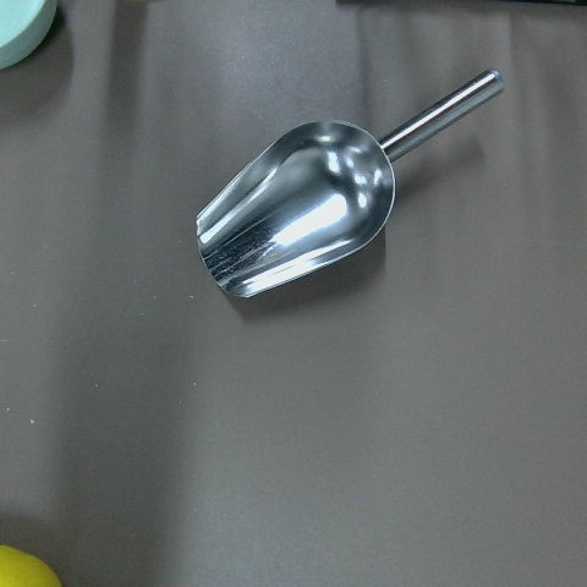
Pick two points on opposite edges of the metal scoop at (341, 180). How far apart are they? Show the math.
Actual size: about 20.3 cm
Endpoints: (202, 255), (461, 117)
Apparent size = sqrt((461 - 202)^2 + (255 - 117)^2) = 293 px
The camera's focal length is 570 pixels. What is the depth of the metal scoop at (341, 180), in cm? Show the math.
Depth = focal length * actual size / apparent size = 570 * 20.3 / 293 = 39.5 cm
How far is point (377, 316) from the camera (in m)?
0.413
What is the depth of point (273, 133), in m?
0.433
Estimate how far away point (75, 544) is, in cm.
39.0
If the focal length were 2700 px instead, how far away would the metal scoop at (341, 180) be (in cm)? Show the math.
Depth = focal length * actual size / apparent size = 2700 * 20.3 / 293 = 187.1 cm
